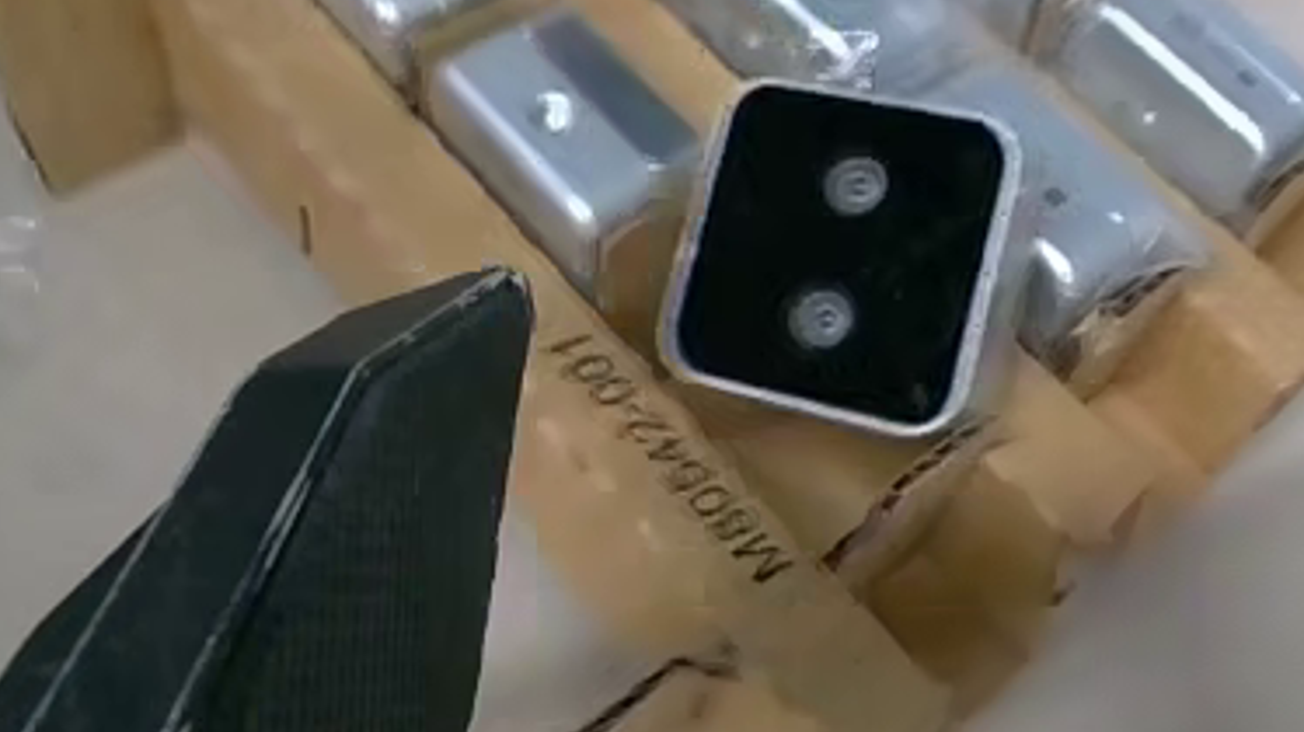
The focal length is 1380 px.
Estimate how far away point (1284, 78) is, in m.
0.22
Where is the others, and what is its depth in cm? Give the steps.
Position in the image: (835, 252)
Edges: (816, 416), (895, 99)
Span in pixels = sqrt((895 - 816)^2 + (416 - 99)^2) = 327 px
True span ≈ 4.2 cm
Distance from the camera = focal length * true span / span in pixels = 1380 * 4.2 / 327 = 17.7 cm
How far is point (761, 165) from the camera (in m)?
0.18
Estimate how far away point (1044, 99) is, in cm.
21.0
